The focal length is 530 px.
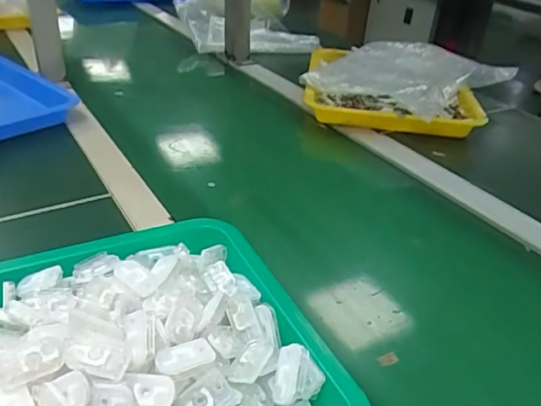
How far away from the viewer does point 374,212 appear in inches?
22.73

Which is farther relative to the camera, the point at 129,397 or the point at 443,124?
the point at 443,124

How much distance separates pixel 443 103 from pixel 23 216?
1.839 ft

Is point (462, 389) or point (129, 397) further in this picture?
point (462, 389)

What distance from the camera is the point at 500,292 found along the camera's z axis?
562mm

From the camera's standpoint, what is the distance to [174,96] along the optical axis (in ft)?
3.237

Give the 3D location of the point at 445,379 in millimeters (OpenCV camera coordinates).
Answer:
(190, 192, 575)

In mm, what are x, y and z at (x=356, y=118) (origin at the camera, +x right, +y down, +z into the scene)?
(124, -122, 767)

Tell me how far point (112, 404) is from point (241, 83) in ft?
2.664

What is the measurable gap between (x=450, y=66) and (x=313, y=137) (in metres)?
0.242

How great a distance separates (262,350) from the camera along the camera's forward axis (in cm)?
35.8

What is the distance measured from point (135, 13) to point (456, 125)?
1.060 meters

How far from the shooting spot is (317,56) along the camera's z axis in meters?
1.002

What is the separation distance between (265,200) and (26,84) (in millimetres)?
460

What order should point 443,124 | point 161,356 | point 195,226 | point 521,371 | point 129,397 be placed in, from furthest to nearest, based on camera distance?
point 443,124
point 521,371
point 195,226
point 161,356
point 129,397

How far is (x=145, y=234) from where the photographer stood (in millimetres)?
464

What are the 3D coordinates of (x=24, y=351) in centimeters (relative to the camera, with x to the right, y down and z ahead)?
(-14.1, 8.5, 30.3)

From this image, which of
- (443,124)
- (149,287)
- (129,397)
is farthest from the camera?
(443,124)

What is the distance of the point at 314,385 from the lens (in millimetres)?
342

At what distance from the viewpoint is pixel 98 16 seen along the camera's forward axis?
5.107ft

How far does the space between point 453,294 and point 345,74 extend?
0.411 m

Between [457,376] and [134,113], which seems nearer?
[457,376]

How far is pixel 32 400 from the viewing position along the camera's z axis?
0.289 meters
